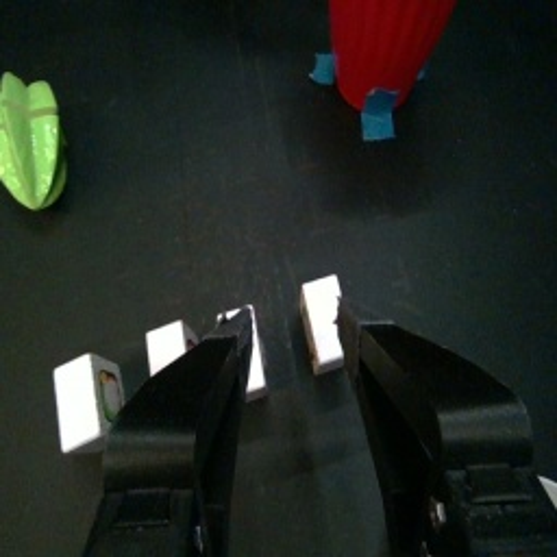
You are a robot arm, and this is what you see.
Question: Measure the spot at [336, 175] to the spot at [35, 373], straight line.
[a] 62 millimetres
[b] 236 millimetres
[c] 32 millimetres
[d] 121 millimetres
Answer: [b]

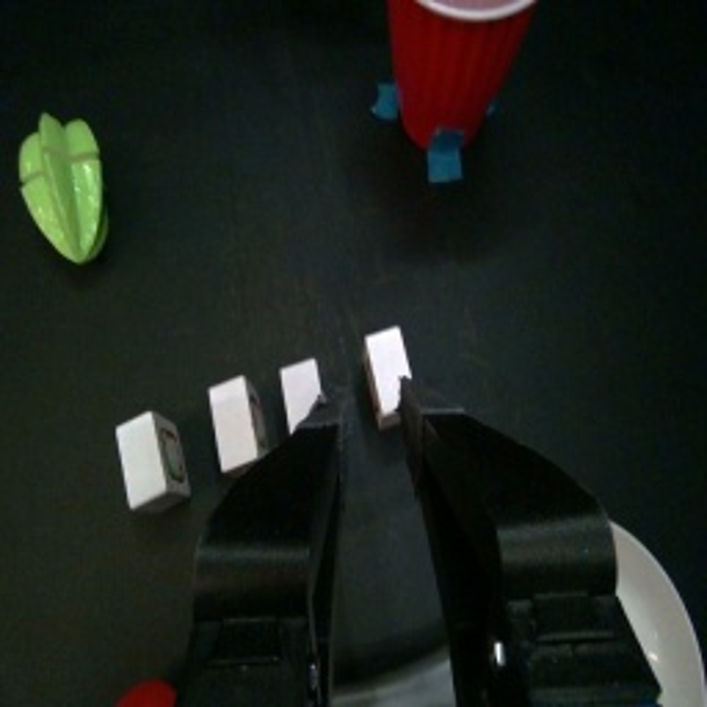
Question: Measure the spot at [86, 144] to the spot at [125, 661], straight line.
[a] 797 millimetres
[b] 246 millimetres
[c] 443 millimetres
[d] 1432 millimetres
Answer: [b]

